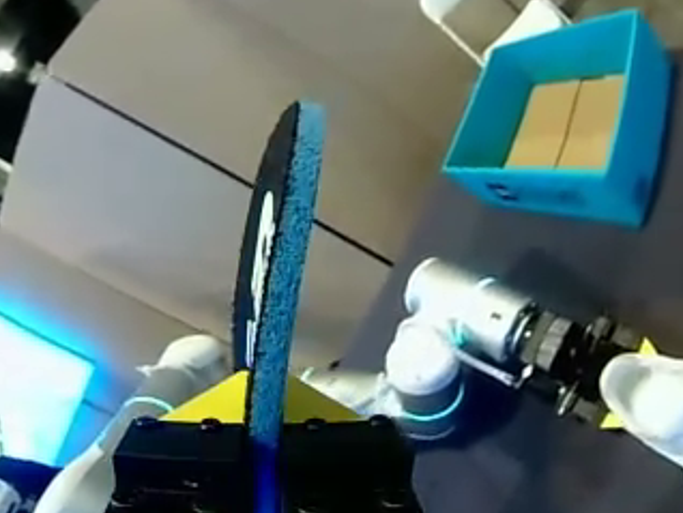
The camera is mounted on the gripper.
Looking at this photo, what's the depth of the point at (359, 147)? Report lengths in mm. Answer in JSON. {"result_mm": 1936}
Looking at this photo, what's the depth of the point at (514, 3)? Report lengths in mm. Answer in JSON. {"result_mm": 1888}
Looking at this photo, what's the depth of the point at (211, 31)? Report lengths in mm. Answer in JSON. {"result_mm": 1612}
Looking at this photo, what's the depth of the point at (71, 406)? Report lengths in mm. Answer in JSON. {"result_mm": 1703}
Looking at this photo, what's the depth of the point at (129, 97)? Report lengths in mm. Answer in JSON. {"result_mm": 1439}
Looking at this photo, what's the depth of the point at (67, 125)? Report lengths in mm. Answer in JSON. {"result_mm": 1403}
